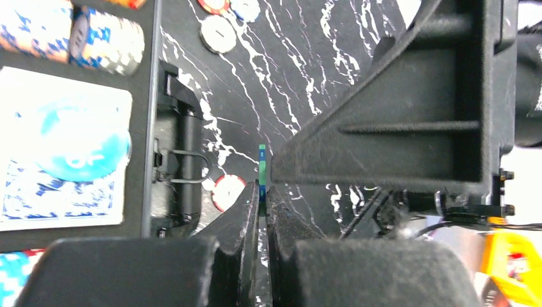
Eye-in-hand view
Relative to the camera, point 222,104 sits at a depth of 29.6 cm.
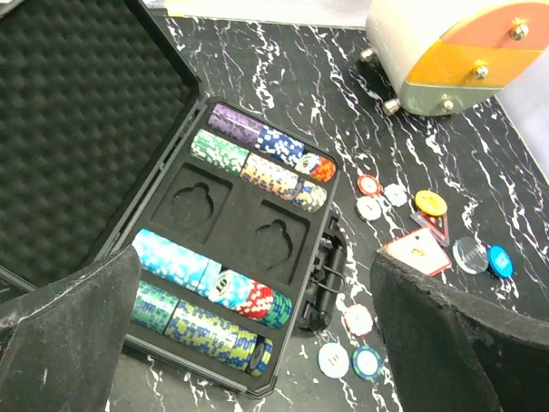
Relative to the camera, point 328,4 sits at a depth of 75.1 cm.
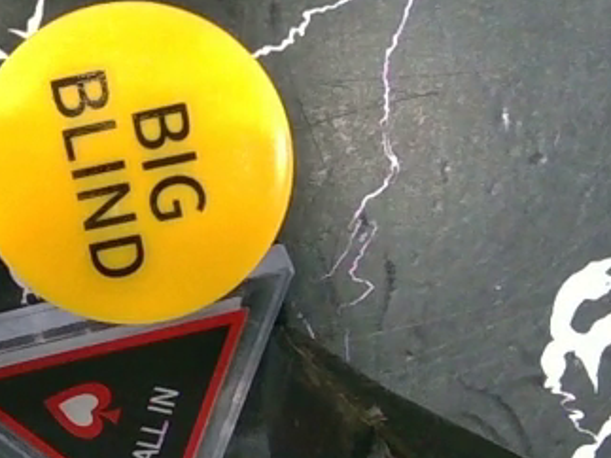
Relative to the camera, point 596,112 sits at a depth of 14.8 cm.
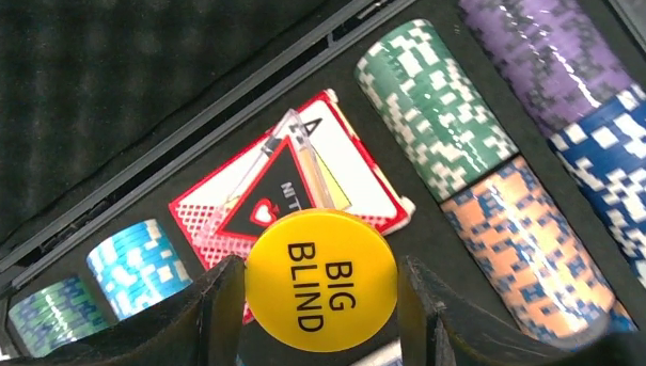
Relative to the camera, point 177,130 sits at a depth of 21.5 cm.
